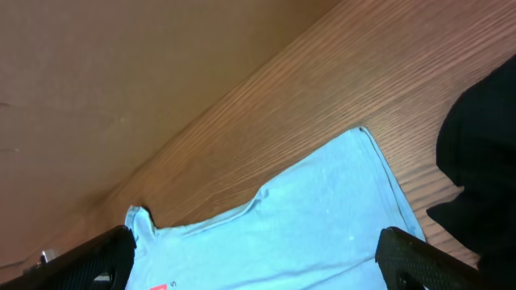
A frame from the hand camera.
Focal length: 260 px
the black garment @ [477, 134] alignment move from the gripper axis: Right: 0.227 m, down: 0.030 m.
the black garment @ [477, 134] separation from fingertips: 0.290 m.
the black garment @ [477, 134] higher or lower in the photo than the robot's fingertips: Higher.
